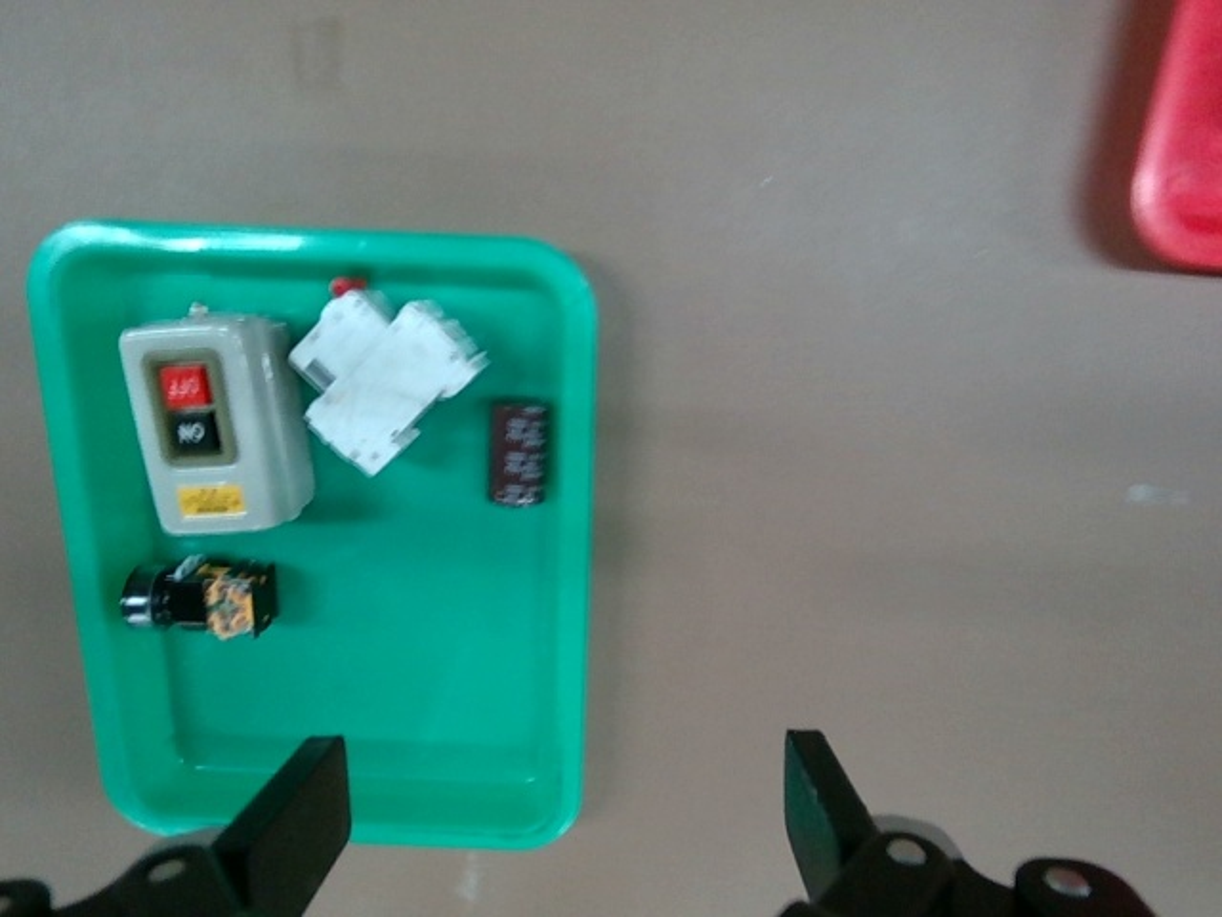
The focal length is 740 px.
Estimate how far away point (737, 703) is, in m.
0.427
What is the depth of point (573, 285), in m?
0.337
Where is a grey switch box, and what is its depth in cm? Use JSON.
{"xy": [212, 419], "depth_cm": 33.0}
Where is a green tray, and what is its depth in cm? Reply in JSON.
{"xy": [380, 726], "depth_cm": 43.1}
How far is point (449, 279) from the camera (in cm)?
35.5
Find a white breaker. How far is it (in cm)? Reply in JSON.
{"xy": [380, 381], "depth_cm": 34.2}
